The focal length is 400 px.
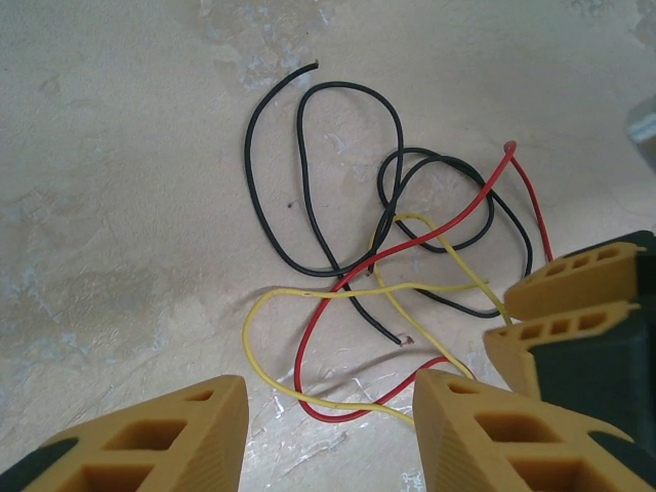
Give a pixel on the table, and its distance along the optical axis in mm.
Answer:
[123,205], 191 mm

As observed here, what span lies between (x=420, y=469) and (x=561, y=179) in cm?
22.8

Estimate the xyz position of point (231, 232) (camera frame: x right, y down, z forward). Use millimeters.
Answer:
(-48, -6, 208)

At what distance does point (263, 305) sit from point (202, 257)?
40mm

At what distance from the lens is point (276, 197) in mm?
219

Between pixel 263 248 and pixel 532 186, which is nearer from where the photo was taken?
pixel 263 248

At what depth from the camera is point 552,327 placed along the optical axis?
0.159 m

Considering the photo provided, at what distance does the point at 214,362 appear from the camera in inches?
7.81

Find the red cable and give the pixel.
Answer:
[453,222]

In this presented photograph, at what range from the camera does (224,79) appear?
216 mm

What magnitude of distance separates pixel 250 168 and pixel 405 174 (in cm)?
9.8

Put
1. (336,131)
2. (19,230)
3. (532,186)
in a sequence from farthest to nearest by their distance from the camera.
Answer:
(532,186) > (336,131) > (19,230)

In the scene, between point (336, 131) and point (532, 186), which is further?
point (532, 186)

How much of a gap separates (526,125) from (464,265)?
0.407 feet

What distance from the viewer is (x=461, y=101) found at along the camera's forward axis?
273 mm

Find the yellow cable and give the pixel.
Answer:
(308,294)

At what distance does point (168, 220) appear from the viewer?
19.8 cm

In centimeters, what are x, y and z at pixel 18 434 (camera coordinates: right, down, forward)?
(-12.9, 8.1, 16.8)

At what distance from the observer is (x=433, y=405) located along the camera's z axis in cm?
7.9

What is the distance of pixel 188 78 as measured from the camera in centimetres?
20.8

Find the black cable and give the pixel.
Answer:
[302, 155]
